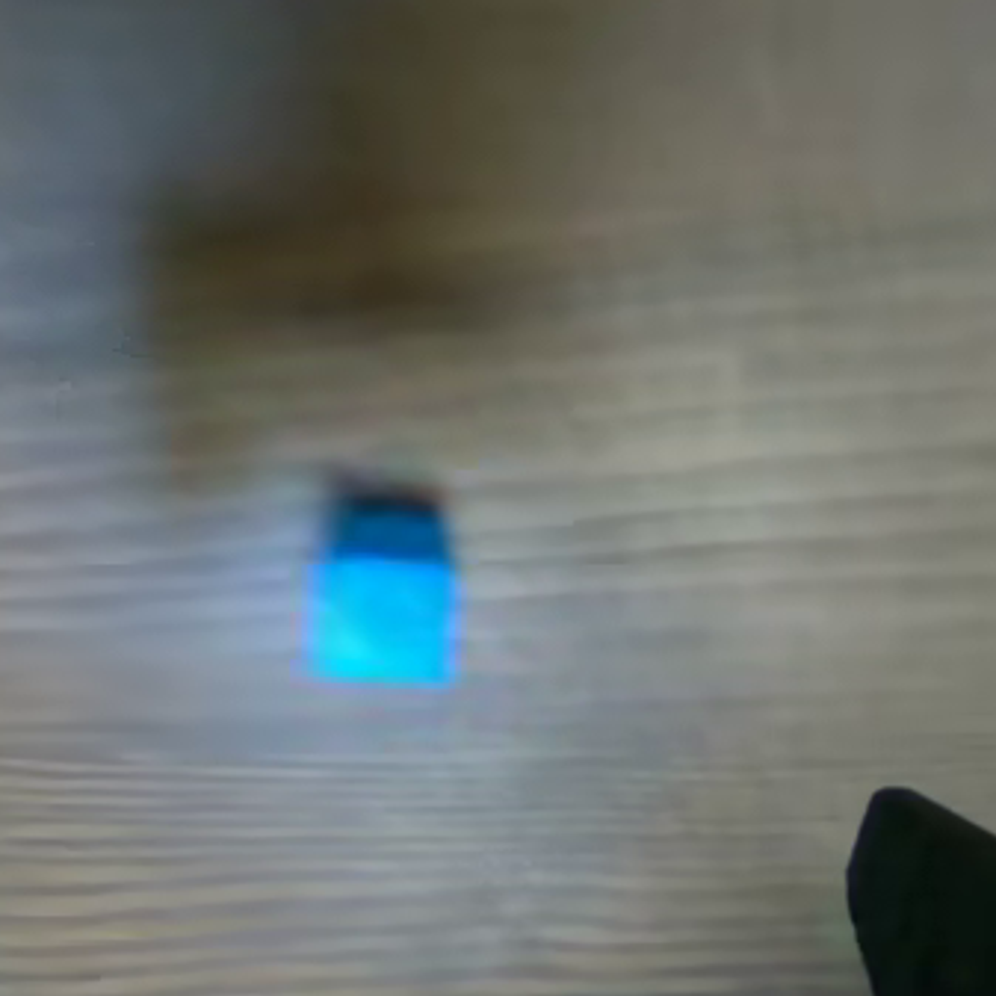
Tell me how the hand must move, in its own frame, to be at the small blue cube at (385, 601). 0.001 meters left, then 0.021 meters down, then 0.079 meters forward
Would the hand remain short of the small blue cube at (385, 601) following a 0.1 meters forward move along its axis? no
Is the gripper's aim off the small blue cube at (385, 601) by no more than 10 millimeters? no
